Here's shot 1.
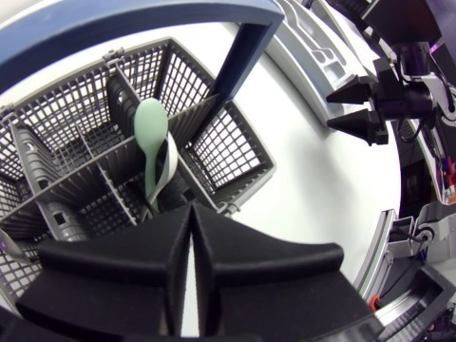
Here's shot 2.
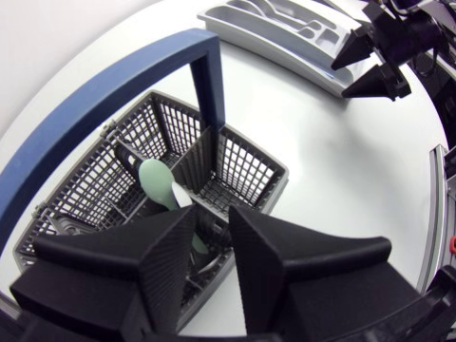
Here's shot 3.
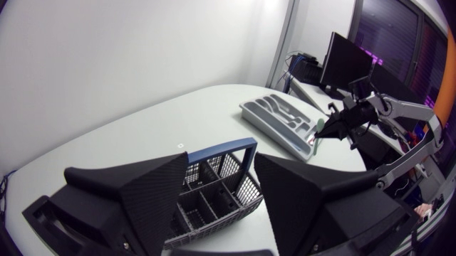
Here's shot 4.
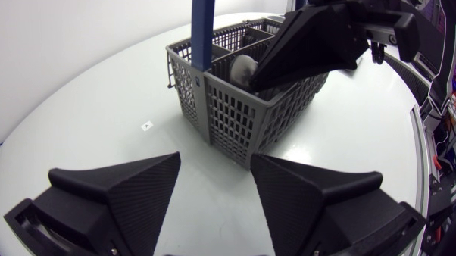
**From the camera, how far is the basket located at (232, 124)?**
The depth is 0.174 meters.

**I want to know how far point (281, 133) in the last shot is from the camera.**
It's about 0.226 meters away.

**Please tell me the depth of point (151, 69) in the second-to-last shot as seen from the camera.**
0.589 meters, roughly.

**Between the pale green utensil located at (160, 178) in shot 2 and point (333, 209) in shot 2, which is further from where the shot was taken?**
Point (333, 209) in shot 2.

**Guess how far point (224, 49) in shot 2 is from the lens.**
Estimated at 0.399 meters.

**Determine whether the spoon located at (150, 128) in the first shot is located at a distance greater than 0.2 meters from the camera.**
No.

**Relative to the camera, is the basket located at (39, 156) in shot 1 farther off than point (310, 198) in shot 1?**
No.

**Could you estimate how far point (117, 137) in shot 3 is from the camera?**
It's roughly 0.477 meters from the lens.

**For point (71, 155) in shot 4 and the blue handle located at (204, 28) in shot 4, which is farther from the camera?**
Point (71, 155) in shot 4 is farther.

